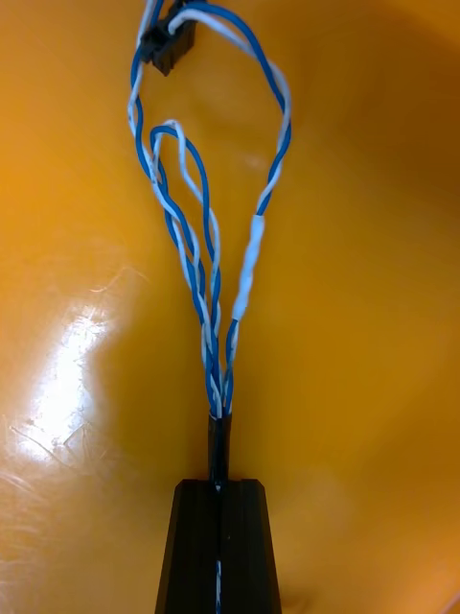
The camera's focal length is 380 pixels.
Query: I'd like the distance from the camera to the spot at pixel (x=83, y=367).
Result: Around 8.9 cm.
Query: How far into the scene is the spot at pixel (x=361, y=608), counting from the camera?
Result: Around 11.1 cm.
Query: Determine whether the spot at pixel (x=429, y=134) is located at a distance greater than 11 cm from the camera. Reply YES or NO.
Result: NO.
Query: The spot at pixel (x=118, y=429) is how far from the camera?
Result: Around 9.3 cm.
